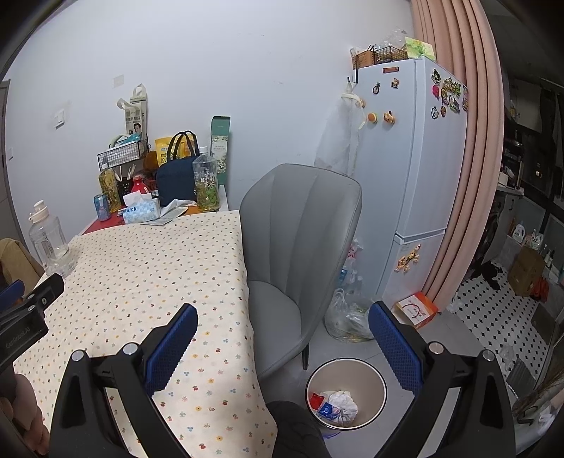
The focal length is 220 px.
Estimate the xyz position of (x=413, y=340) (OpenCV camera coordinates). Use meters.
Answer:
(0.054, 0.041, 0.070)

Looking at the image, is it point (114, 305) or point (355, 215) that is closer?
point (114, 305)

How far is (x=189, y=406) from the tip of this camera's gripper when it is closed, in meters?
0.229

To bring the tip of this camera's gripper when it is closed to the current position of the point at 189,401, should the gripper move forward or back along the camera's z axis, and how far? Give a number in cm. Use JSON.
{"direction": "forward", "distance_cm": 8.1}

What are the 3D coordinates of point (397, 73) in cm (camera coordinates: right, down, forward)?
(52.5, -76.5, 65.4)

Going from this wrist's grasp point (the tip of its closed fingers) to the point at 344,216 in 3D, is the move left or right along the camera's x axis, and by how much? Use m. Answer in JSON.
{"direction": "right", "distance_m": 0.161}

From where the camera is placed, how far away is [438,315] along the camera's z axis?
3.815ft

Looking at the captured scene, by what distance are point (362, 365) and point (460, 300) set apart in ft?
4.503

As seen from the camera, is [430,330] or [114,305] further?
[430,330]

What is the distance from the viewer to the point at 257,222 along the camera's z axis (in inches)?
31.65

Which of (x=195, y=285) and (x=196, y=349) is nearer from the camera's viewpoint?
(x=196, y=349)

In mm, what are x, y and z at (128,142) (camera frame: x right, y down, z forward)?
(-732, -478, 765)

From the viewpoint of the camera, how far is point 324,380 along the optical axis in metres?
0.622

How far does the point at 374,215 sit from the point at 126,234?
1136 mm

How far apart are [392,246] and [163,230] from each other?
1000mm

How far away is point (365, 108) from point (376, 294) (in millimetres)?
1041

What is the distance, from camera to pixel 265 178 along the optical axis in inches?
31.21

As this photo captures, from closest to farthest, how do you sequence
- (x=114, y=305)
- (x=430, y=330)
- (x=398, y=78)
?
1. (x=114, y=305)
2. (x=398, y=78)
3. (x=430, y=330)

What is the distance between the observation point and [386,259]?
104.3 cm

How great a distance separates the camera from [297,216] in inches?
28.85

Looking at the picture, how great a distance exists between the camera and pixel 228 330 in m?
0.326

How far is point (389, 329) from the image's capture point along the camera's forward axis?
84mm

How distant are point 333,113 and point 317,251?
0.895 meters

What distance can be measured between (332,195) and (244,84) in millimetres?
809

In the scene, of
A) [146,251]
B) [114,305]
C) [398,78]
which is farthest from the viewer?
[398,78]

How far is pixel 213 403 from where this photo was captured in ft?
0.699

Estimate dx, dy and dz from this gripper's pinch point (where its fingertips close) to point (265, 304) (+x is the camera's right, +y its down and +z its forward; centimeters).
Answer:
(-6.0, 19.1, 63.8)
